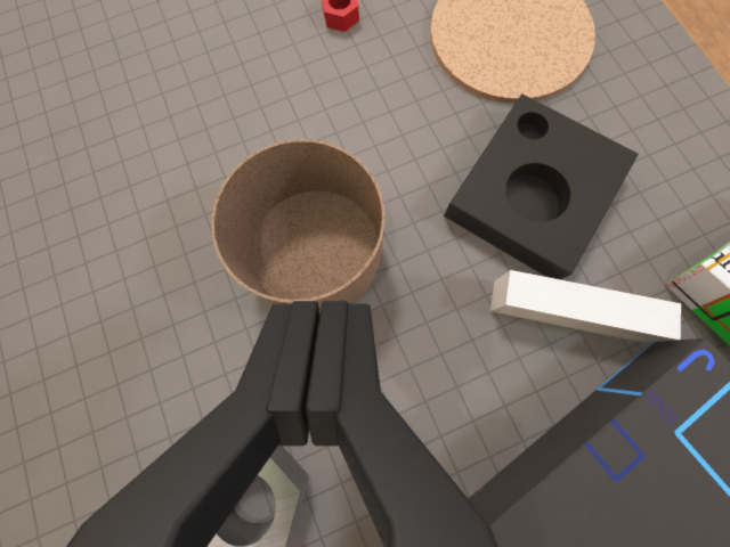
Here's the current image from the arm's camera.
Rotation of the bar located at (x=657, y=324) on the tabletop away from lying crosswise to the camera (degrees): 12 deg
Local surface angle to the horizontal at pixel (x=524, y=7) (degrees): 0 deg
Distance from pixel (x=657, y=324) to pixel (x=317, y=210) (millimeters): 154 millimeters
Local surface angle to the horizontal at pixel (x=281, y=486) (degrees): 0 deg
